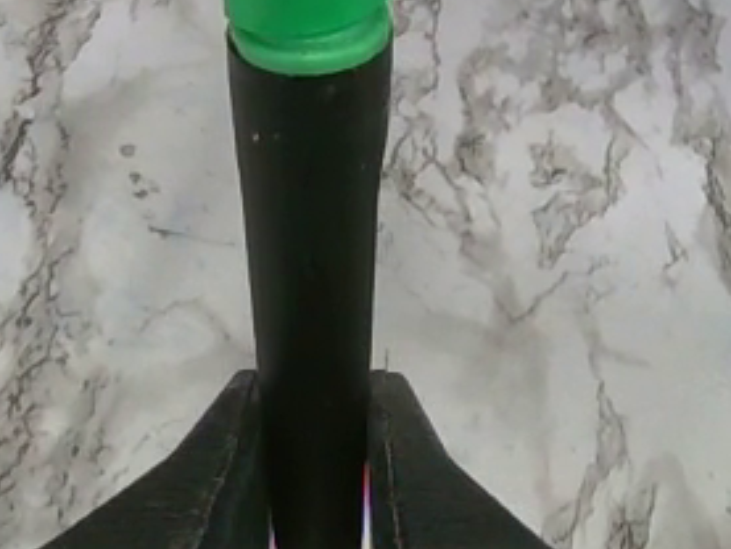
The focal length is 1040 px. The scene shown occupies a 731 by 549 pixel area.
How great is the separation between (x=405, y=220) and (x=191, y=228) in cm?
8.4

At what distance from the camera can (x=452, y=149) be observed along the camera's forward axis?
1.396 ft

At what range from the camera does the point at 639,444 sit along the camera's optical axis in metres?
0.375

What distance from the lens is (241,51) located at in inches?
3.97

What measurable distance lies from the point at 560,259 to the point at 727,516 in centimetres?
11.4

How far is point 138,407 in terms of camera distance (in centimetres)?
31.7

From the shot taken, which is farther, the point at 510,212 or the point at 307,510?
the point at 510,212

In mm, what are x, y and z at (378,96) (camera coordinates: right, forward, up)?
(1, 105, 18)

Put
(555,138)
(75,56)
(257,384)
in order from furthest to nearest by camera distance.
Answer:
(555,138)
(75,56)
(257,384)

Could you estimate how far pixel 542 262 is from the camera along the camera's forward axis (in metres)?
0.408

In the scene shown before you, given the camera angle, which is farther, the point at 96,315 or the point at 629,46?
the point at 629,46

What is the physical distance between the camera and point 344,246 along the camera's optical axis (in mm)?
112

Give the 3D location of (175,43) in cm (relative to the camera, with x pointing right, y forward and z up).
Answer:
(-7.5, 40.5, 9.1)

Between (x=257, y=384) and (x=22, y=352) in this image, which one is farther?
(x=22, y=352)

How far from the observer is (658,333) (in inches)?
16.09

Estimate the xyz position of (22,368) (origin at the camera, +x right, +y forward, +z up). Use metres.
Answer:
(-0.103, 0.311, -0.028)

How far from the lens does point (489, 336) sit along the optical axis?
37.9 cm

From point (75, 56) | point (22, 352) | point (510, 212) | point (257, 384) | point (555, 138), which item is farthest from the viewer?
point (555, 138)

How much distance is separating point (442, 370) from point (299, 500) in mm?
233

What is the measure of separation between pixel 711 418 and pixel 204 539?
0.339 m

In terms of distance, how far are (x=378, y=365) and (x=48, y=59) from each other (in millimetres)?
165

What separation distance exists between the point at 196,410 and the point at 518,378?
0.118m

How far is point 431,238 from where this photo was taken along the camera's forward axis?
0.395 meters
